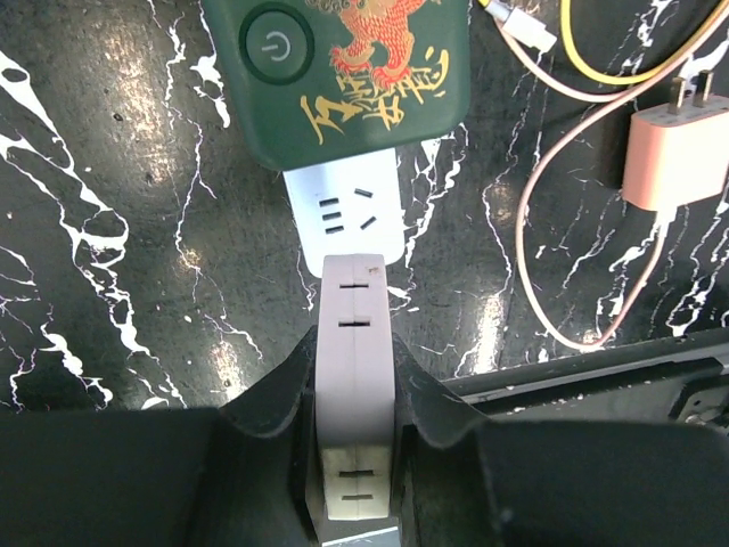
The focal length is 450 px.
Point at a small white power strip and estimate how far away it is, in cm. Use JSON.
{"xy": [345, 199], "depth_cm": 17.8}
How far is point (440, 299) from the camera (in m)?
0.253
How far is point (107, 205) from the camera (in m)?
0.188
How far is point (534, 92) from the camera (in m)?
0.198
